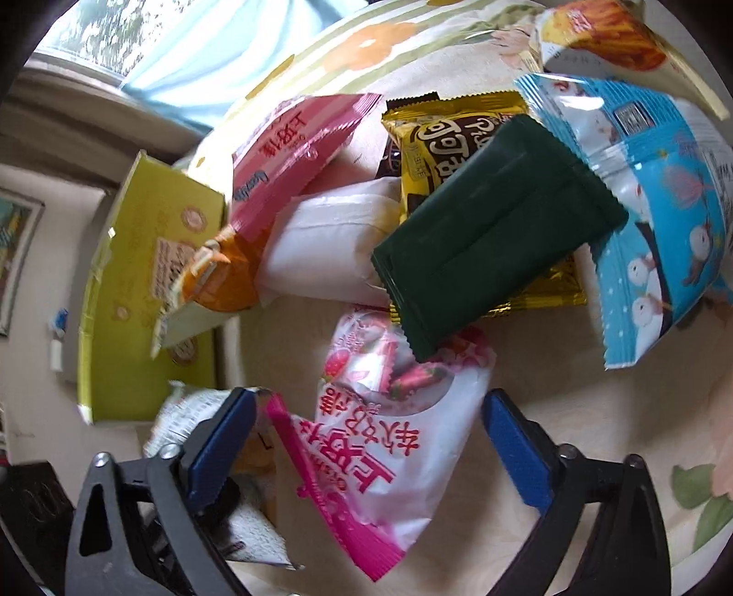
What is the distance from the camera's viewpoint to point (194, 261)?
0.132 metres

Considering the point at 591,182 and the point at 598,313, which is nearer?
the point at 591,182

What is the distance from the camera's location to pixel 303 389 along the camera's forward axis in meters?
0.168

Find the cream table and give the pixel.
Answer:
(573,367)

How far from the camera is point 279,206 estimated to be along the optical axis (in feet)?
0.499

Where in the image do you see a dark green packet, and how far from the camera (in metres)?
(490, 229), 0.082 metres

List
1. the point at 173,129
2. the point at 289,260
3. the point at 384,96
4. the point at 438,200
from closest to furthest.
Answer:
1. the point at 438,200
2. the point at 289,260
3. the point at 384,96
4. the point at 173,129

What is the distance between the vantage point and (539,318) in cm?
10.6

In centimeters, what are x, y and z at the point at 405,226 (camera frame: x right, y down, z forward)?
(1.4, -3.2, 10.1)

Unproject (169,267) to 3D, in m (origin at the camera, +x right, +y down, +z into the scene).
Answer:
(-0.168, -0.038, 0.195)

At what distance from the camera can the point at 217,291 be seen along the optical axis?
135mm

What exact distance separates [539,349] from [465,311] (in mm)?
44

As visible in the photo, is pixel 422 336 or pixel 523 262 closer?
pixel 523 262

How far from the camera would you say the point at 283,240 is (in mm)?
150

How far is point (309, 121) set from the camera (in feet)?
0.465

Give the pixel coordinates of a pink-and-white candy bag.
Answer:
(394, 440)

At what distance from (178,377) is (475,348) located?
8.38 inches

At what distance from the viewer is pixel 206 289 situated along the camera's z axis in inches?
5.20

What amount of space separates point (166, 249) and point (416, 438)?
0.781ft

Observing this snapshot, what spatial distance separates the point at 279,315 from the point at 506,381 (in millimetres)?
150
